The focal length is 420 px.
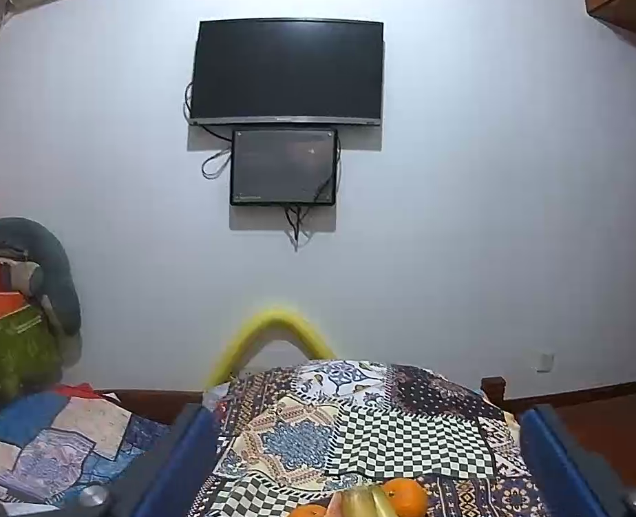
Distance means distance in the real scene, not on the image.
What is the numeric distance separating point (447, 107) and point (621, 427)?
5.593 ft

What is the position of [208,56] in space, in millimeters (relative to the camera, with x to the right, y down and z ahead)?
(-436, -774, 1464)

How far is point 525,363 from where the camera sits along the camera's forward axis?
69.68 inches

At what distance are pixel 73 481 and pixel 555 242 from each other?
195.7 centimetres

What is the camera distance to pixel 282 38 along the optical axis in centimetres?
146.8

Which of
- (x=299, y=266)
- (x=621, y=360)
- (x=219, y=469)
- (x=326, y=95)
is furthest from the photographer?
(x=621, y=360)

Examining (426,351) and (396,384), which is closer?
(396,384)

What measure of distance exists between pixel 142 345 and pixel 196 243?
0.49 m

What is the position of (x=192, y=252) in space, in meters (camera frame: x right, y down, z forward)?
(-0.497, -0.027, 1.628)

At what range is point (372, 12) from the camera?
1533 mm

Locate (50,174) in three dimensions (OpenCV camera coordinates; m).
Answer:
(-1.168, -0.383, 1.553)

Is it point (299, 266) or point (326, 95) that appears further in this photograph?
point (299, 266)

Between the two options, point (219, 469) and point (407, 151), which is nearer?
point (219, 469)

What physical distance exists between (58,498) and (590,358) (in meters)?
2.24

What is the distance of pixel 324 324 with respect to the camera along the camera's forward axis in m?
1.69

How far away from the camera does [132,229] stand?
1.60 metres

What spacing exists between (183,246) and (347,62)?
0.94m

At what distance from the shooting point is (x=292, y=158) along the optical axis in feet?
5.01

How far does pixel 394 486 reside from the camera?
45.2 centimetres

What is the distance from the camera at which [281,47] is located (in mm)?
1472

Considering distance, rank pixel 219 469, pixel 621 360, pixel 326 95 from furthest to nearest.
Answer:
pixel 621 360 > pixel 326 95 > pixel 219 469

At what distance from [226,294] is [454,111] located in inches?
46.46

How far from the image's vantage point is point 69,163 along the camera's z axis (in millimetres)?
1555
